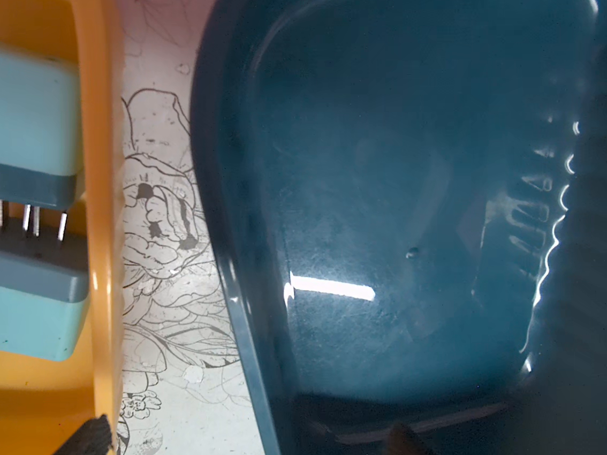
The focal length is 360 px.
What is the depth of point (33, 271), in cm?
13.4
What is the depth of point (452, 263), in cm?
17.6
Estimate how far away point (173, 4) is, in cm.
12.7
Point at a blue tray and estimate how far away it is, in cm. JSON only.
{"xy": [485, 109], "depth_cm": 14.7}
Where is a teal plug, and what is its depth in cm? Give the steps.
Pixel: (28, 270)
Opposite edges: (17, 353), (40, 225)
Span in pixels = sqrt((40 - 17)^2 + (353 - 225)^2) = 130 px
Actual span: about 5.2 cm
Depth = focal length * actual span / span in pixels = 360 * 5.2 / 130 = 14.4 cm
